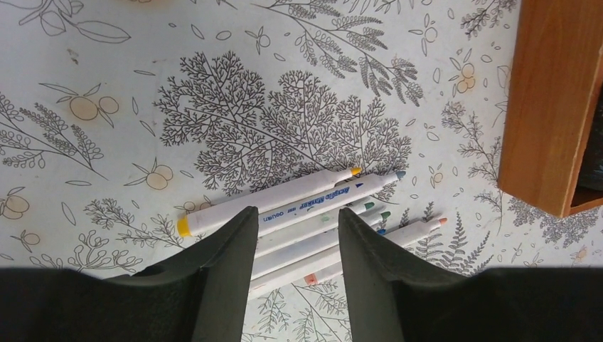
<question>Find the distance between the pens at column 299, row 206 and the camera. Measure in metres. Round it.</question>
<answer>0.19 metres.</answer>
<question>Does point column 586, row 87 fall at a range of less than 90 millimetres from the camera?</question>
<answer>No.</answer>
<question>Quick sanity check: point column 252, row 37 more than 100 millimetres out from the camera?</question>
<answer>Yes.</answer>
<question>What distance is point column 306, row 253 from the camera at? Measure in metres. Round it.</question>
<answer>0.20 metres.</answer>
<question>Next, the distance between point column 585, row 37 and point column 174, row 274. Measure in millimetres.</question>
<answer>216 millimetres.</answer>
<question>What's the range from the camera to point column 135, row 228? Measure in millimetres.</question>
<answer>171 millimetres.</answer>
